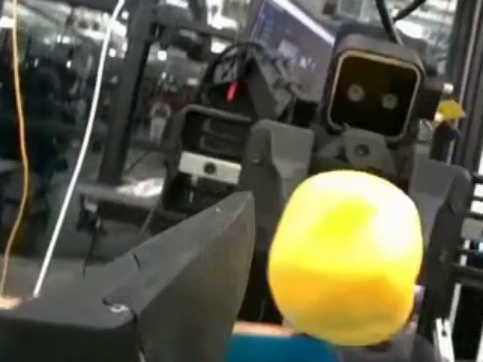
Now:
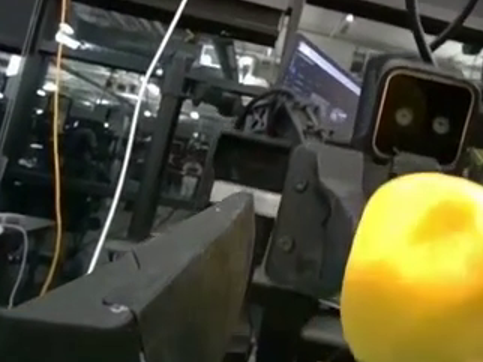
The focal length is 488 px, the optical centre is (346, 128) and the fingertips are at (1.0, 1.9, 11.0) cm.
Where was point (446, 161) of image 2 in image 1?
[394, 133]
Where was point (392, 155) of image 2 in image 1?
[343, 129]
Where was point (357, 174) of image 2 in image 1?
[306, 153]
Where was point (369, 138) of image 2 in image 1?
[325, 111]
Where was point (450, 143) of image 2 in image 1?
[398, 116]
